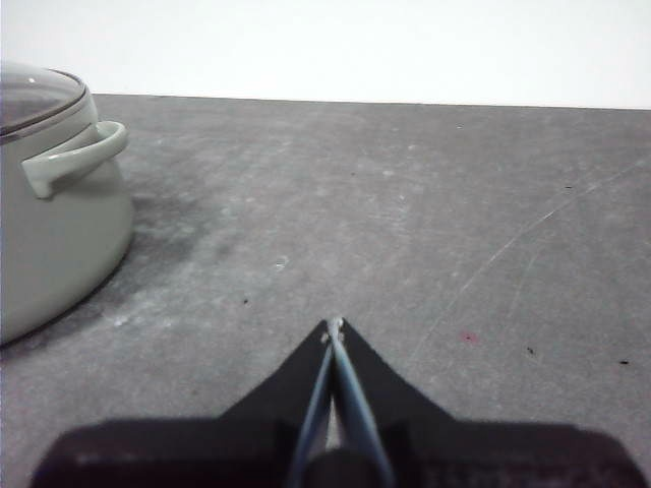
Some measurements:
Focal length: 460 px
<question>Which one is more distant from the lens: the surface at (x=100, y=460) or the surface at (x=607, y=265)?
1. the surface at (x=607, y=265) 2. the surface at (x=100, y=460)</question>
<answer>1.</answer>
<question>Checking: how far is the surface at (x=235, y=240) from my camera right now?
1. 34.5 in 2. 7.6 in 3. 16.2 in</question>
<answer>3.</answer>
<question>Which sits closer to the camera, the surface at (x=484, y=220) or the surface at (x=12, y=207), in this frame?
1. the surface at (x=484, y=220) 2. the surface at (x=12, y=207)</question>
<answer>2.</answer>
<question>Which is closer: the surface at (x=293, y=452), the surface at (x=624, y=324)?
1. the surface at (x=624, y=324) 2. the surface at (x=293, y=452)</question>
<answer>2.</answer>
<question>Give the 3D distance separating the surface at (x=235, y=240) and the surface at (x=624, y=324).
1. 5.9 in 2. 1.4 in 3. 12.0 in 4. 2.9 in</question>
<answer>3.</answer>
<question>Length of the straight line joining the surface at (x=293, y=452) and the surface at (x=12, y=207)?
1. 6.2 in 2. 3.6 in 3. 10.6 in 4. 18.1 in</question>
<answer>3.</answer>
